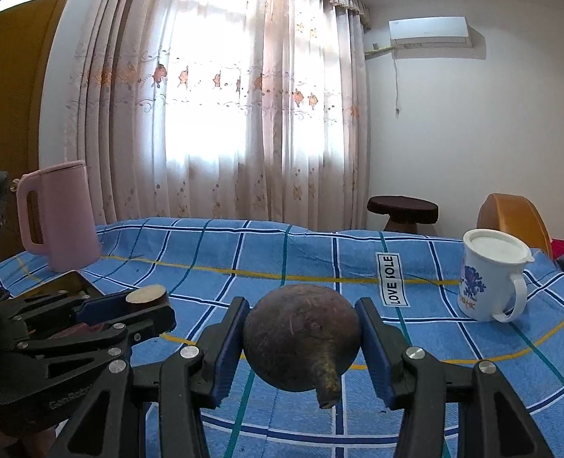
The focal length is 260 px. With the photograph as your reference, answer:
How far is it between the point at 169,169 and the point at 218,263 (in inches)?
35.89

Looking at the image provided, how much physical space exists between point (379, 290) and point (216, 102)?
4.203 feet

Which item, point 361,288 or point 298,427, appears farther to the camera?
point 361,288

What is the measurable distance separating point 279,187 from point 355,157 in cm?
98.2

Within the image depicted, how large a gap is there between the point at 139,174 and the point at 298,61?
51.75 inches

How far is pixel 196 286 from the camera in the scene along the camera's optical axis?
35.2 centimetres

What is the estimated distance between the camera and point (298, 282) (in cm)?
35.6

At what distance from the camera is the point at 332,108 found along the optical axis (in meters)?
1.93

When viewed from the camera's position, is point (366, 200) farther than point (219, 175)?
Yes

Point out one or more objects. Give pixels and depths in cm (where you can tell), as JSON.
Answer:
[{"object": "pale-topped chunk", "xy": [146, 294], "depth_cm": 15.7}, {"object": "curtain", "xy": [223, 96], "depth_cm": 124.4}, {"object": "round dark root", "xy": [298, 339], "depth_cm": 8.5}, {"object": "pink jug", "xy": [63, 217]}, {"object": "white lidded mug", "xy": [490, 275], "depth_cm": 21.3}]

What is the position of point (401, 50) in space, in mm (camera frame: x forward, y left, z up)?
(1892, -1157, 1824)

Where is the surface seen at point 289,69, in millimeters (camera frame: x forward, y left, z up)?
(1463, -31, 1063)

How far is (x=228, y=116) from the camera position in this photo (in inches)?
51.48

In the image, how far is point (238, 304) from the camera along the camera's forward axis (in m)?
0.11

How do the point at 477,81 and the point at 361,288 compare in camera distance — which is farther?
the point at 477,81

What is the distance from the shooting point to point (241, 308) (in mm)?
108

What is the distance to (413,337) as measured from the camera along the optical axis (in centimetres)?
23.1

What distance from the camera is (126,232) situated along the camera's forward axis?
483 mm
